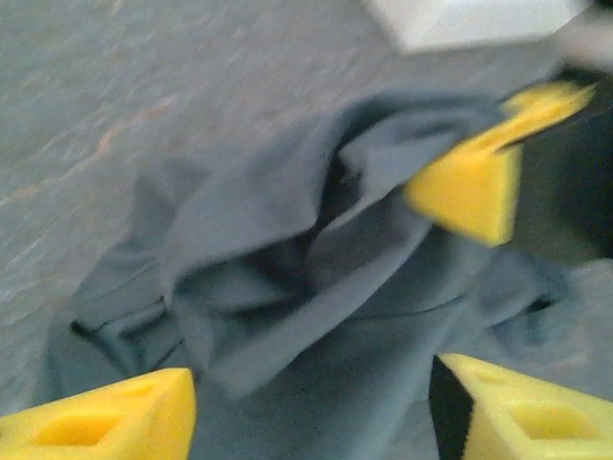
The camera sees the cloth at x=302, y=215 at a depth of 17.4 centimetres.
The left-right offset of the cloth at x=302, y=215 with respect to the end effector is 0.4 centimetres to the left.
